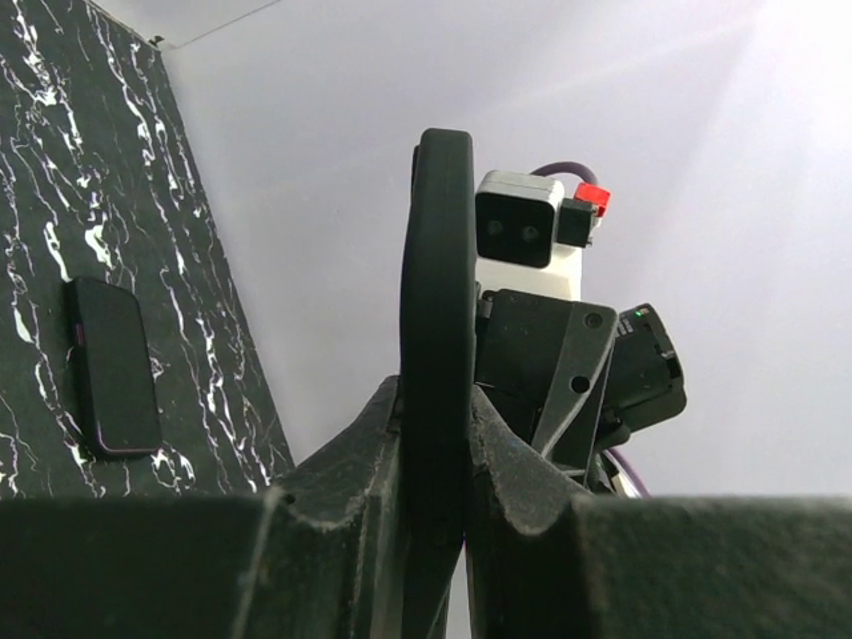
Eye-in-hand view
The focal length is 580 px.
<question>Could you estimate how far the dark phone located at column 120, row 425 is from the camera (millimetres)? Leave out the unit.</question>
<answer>456</answer>
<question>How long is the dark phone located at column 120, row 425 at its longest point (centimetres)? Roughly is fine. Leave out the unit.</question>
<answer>15</answer>
